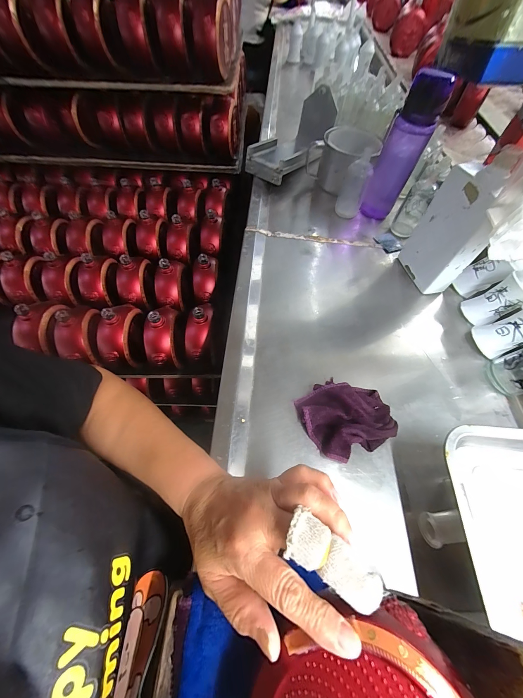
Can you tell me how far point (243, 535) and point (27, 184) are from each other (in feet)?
3.693

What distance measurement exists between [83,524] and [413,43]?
200.1 centimetres

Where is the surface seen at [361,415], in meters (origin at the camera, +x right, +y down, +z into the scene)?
(0.126, 0.084, 0.327)

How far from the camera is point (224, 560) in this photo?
0.177 metres

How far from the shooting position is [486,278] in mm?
460

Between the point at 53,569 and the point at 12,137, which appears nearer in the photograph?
the point at 53,569

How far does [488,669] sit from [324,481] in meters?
0.135

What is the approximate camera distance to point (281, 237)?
1.761 ft

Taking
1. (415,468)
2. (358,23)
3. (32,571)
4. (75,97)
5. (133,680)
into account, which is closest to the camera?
(32,571)

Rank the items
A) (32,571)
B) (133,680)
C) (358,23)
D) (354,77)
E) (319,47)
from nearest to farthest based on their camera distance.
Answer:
(32,571) < (133,680) < (354,77) < (319,47) < (358,23)

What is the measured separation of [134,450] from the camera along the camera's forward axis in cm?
26.3

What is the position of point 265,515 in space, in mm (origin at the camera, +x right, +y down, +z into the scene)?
(2, 118, 185)

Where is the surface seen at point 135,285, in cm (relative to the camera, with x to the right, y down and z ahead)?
(-29.0, -14.5, 59.8)

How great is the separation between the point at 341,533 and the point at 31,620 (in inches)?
7.56

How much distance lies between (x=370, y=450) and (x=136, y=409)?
0.941ft

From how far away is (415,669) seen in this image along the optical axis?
144mm

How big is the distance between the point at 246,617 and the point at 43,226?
90.0 cm

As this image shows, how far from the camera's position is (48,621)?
15.6 cm

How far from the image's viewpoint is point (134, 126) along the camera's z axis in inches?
28.32

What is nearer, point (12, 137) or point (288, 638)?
point (288, 638)

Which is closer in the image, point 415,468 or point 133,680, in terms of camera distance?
point 133,680

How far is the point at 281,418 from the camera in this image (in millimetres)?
344

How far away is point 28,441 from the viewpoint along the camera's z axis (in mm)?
173
